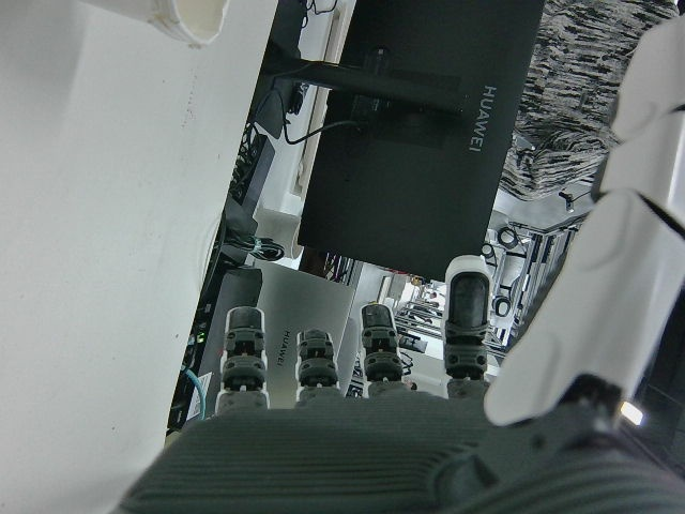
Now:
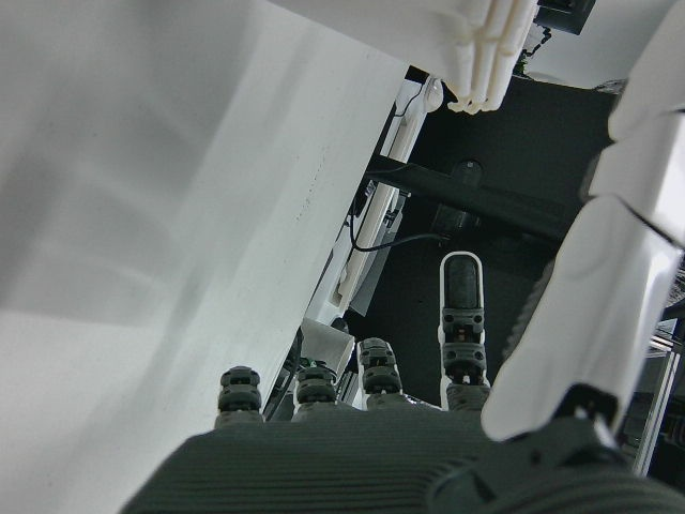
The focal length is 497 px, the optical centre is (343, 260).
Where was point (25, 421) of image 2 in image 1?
out of view
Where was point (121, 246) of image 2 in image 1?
out of view
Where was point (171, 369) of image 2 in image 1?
[36, 247]
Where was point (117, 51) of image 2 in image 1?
out of view
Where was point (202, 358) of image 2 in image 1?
[67, 241]
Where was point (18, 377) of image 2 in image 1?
out of view
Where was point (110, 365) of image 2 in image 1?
out of view
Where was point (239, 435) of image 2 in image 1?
on the gripper
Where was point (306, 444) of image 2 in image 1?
on the gripper
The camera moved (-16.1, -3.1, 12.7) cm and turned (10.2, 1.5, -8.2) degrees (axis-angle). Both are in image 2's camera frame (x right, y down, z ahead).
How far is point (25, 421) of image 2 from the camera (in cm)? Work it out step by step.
Same point in image 1: out of view, so can't triangulate
Estimated depth ≈ 16.2 cm
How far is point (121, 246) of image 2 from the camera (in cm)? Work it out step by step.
Same point in image 1: out of view, so can't triangulate
Estimated depth ≈ 17.5 cm
